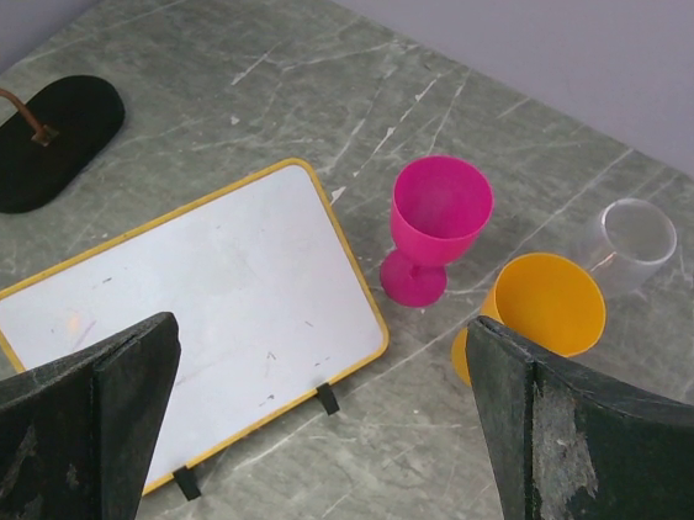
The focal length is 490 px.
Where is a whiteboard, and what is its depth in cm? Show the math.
Pixel: (255, 274)
Opposite edges: (141, 228), (240, 436)
Apparent size = sqrt((240 - 141)^2 + (436 - 228)^2) = 230 px
Physical size: about 20.8 cm
Distance from the camera = focal length * physical size / apparent size = 490 * 20.8 / 230 = 44.3 cm
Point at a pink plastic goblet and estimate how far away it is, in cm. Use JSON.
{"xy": [443, 197], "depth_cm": 44.7}
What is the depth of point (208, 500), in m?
0.448
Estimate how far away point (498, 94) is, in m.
0.668
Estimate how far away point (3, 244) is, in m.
0.558
